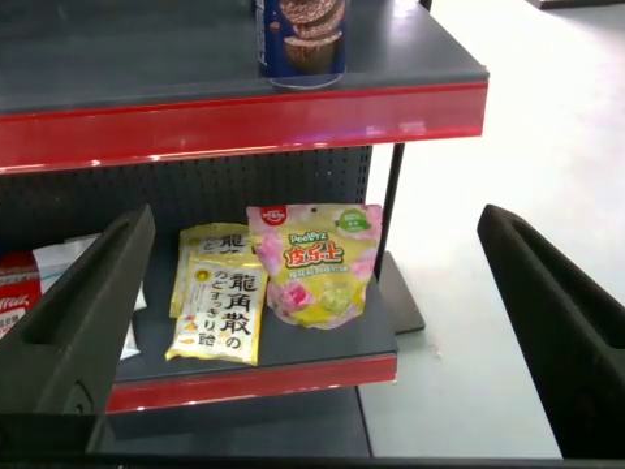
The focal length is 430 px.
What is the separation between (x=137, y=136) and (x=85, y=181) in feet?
1.559

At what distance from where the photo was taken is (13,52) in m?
0.359

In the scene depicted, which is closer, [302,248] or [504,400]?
[302,248]

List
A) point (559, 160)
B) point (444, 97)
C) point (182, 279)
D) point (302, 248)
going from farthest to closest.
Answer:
point (559, 160) > point (182, 279) > point (302, 248) > point (444, 97)

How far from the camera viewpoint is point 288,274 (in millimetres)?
609

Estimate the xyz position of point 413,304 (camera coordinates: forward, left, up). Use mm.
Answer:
(1342, -308, -214)

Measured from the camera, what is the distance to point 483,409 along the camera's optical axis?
1162mm

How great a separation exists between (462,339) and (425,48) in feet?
3.595

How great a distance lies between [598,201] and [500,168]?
14.59 inches

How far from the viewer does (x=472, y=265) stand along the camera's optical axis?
149.3 cm

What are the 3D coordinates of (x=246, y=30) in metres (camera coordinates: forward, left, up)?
(0.393, 0.060, 0.188)

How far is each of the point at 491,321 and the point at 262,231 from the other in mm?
1012

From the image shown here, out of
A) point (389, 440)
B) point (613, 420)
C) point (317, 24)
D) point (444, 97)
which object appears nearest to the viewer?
point (613, 420)

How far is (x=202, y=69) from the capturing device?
32.8 centimetres

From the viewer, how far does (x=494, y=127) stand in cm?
201.6

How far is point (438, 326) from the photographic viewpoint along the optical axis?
4.323 feet

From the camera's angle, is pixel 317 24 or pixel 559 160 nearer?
pixel 317 24

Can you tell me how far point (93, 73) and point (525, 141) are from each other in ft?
6.586

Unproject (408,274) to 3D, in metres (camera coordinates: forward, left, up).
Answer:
(1.453, -0.316, -0.133)

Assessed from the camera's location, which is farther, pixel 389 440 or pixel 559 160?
pixel 559 160

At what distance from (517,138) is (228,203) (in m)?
1.645

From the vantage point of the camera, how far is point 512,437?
44.24 inches

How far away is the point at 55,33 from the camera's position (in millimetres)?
397
